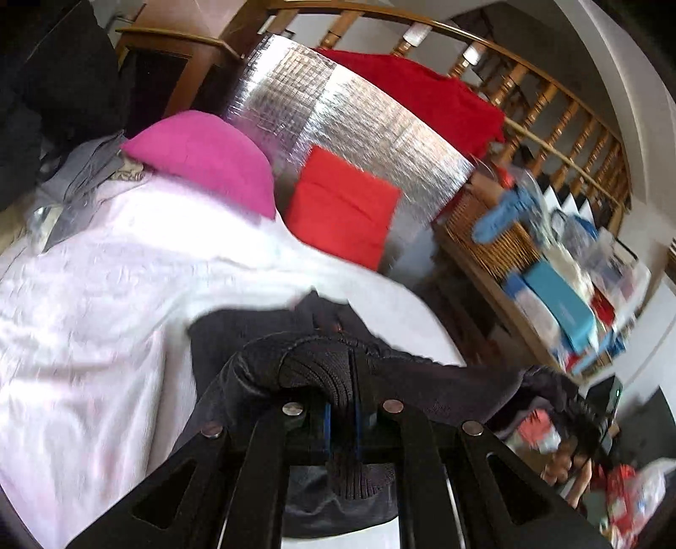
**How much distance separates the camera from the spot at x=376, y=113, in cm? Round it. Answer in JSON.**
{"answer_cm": 81}

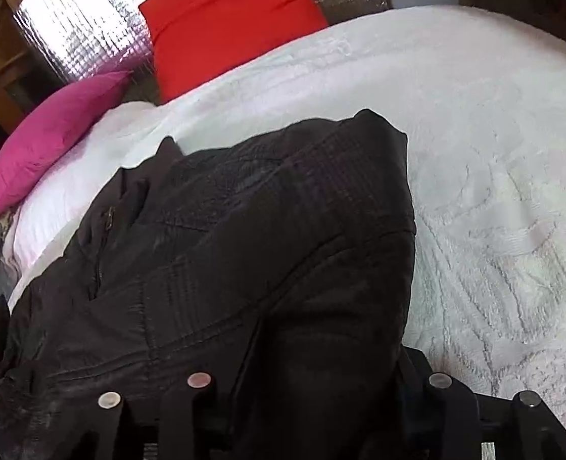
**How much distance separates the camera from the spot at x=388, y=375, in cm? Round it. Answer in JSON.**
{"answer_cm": 9}

